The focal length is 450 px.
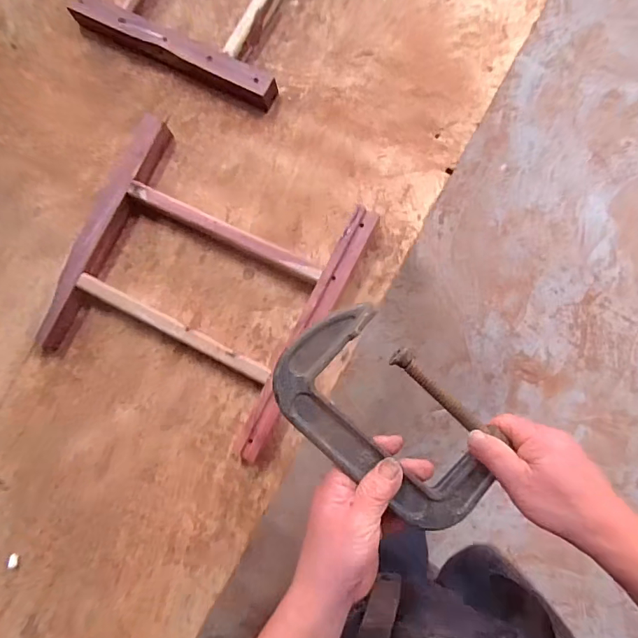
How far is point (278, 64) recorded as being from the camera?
625mm

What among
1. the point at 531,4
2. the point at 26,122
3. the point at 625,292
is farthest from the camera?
the point at 625,292

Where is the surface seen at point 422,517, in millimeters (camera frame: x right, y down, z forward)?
(87, 167, 364)

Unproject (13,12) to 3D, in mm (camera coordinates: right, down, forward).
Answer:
(-449, -447, 683)

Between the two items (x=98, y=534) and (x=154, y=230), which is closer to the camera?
(x=98, y=534)

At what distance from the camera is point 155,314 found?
55.3 centimetres

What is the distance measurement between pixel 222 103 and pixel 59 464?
1.725 ft

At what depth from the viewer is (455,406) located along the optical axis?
373mm

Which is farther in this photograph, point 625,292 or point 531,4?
point 625,292

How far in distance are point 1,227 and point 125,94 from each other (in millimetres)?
250

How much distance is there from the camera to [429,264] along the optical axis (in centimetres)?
128.6

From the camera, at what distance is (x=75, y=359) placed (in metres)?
0.58

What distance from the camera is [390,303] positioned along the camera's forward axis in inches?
50.63

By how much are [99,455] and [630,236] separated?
1367mm

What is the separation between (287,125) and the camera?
2.048ft

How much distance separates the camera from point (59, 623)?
513mm

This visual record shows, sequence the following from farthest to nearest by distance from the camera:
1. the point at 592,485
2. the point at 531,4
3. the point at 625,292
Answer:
the point at 625,292, the point at 531,4, the point at 592,485

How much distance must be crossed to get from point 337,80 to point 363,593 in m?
0.60

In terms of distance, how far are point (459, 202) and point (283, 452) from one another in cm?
100.6

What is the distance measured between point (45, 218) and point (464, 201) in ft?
3.45

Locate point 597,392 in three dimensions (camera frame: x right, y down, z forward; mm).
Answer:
(739, 197, 1177)

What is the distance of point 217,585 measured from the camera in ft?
1.67

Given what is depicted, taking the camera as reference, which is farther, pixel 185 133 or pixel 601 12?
pixel 601 12
